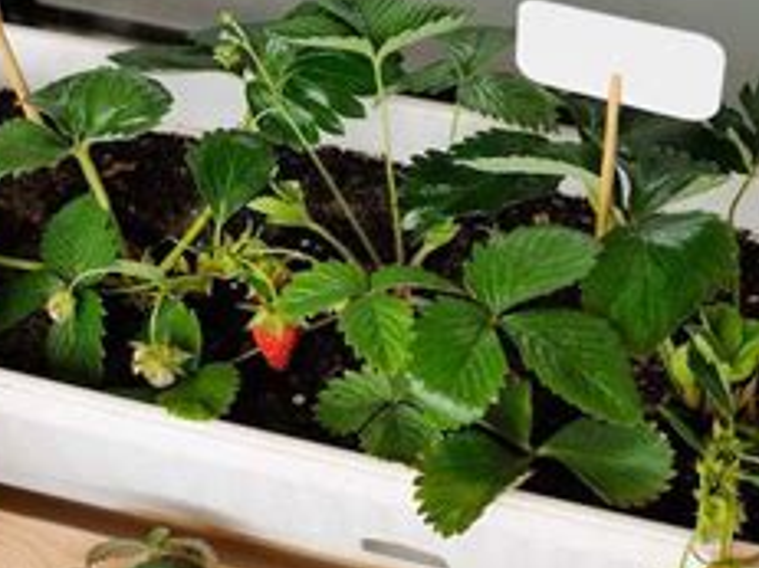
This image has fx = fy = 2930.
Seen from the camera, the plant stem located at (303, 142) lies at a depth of 115.3 cm.
